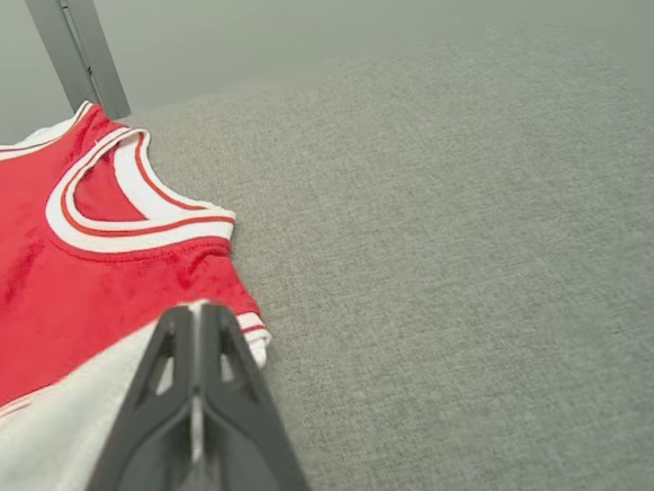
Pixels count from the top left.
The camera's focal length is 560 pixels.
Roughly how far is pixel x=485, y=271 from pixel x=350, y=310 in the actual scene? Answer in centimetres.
about 5.4 cm
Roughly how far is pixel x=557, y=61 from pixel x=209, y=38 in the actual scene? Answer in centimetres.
about 41.5 cm
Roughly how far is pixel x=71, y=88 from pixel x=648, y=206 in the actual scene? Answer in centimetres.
about 60.7 cm
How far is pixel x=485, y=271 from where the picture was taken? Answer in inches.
about 9.3 in
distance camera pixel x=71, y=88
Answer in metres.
about 0.643 m
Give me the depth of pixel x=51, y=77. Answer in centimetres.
about 62.8 cm
